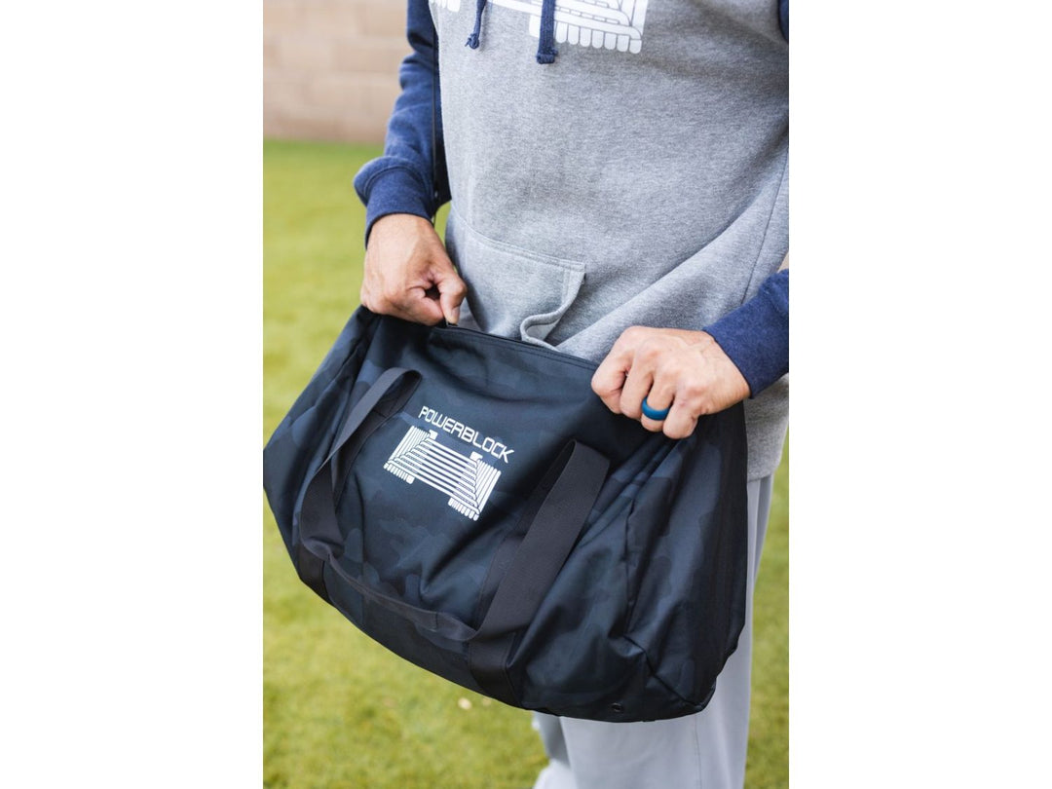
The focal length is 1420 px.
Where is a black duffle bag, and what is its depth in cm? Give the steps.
Position in the image: (511, 523)
Edges: (288, 413), (738, 632)
Size in the image = sqrt((738 - 288)**2 + (632 - 413)**2) = 500 px
True size ~ 39.0 cm
Distance = focal length * true size / size in the image = 1420 * 39.0 / 500 = 110.8 cm
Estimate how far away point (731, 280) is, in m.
1.109
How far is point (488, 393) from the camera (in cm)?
115.2
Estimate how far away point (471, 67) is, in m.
1.135
